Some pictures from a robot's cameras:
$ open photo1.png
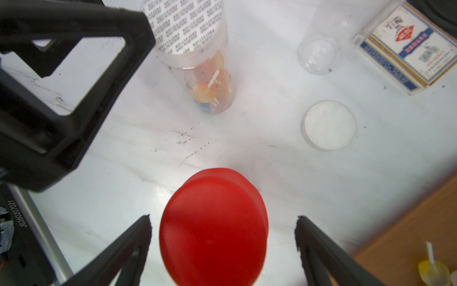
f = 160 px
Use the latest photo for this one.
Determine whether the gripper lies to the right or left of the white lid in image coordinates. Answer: left
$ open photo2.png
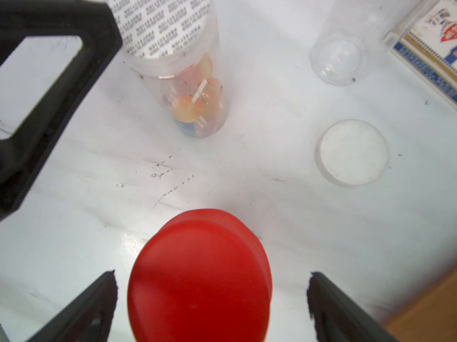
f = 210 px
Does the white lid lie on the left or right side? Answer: right
